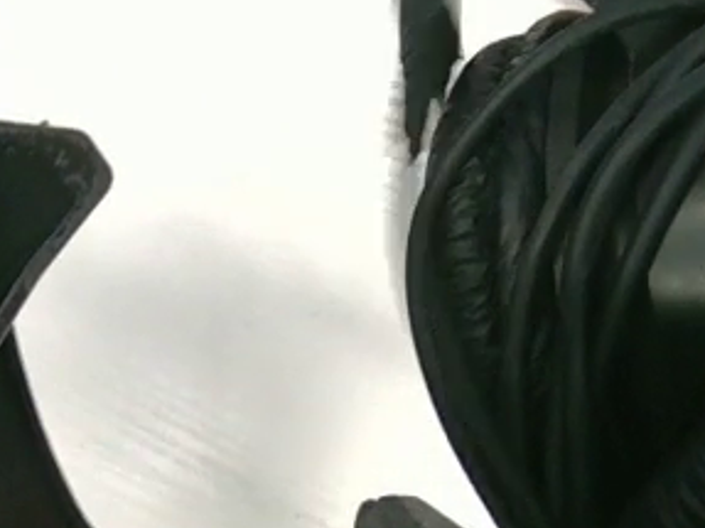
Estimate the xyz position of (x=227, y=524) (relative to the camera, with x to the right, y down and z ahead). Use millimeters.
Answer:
(-41, 84, 336)

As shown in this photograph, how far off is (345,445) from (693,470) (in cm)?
22.6

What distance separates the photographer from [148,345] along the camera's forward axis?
1.141 ft

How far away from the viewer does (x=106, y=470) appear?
34.9cm

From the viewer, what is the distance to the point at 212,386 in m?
0.340

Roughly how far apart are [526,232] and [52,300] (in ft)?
0.877

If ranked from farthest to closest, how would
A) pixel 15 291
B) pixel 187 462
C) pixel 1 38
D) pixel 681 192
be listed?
pixel 1 38 → pixel 187 462 → pixel 15 291 → pixel 681 192

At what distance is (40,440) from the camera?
183 mm

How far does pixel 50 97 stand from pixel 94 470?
130 millimetres

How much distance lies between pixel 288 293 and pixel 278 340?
0.59 inches

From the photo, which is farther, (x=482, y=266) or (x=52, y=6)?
(x=52, y=6)

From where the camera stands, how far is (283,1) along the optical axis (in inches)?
13.50

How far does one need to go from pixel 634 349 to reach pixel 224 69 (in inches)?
9.79

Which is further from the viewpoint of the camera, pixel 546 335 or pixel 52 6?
pixel 52 6

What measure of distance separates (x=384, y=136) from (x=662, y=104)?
0.713 ft

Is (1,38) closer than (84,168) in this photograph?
No

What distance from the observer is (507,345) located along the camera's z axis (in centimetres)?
12.1

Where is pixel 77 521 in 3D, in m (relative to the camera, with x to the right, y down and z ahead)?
(-0.049, 0.046, 0.181)

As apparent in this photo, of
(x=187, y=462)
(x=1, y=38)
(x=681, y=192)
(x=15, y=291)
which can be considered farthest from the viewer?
(x=1, y=38)

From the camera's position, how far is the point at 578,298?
0.118m

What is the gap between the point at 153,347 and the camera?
347 mm

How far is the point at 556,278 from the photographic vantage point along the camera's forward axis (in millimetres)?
120

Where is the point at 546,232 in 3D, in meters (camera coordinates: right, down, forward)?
(0.020, -0.003, 0.119)
